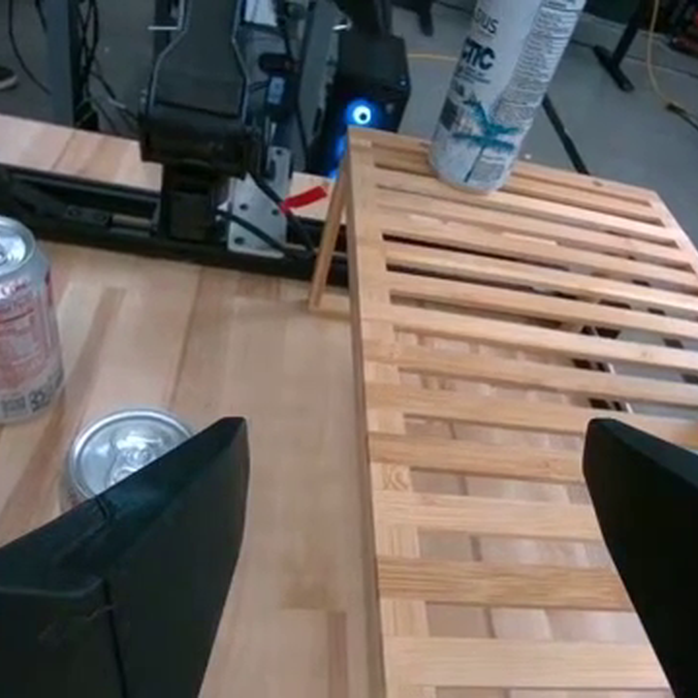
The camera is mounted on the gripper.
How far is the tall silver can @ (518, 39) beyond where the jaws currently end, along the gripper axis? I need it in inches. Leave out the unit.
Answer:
11.3
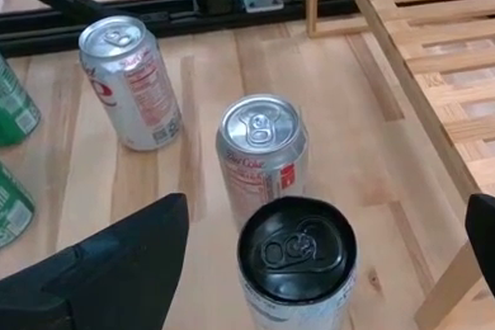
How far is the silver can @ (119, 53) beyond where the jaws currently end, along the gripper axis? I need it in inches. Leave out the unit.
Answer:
9.6
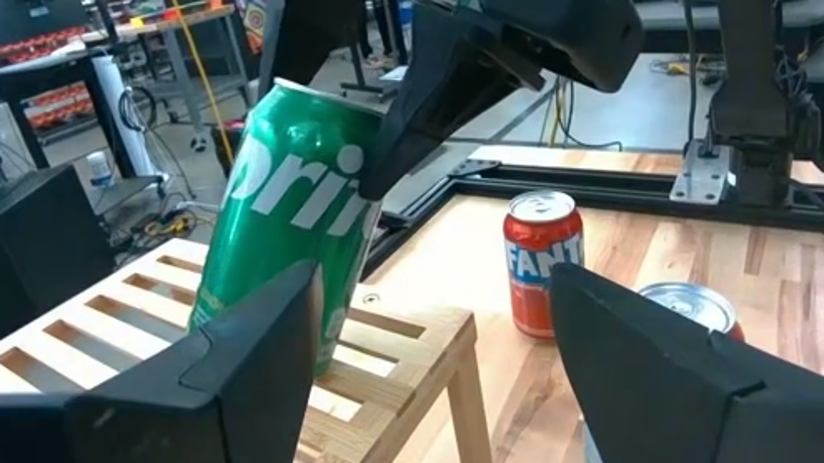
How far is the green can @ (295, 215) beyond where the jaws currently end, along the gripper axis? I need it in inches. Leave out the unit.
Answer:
3.6
